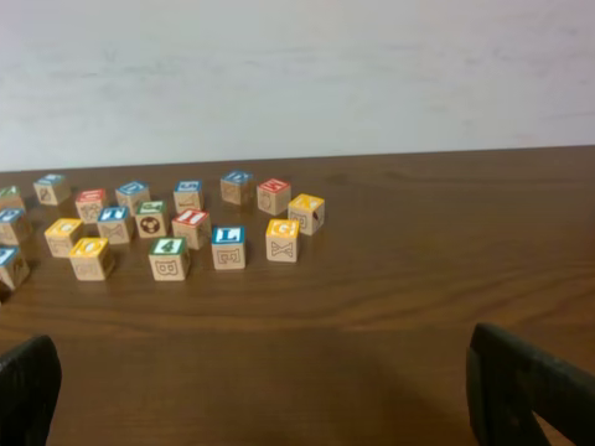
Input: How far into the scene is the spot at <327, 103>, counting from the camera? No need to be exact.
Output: Approximately 59 centimetres.
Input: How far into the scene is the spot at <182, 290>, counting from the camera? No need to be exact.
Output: Approximately 36 centimetres.
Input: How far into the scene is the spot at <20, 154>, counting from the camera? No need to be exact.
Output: Approximately 58 centimetres.
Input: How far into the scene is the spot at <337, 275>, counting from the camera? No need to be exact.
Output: Approximately 39 centimetres.
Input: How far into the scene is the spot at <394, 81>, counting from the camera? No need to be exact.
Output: Approximately 58 centimetres.
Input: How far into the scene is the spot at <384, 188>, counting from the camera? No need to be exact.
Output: Approximately 54 centimetres.
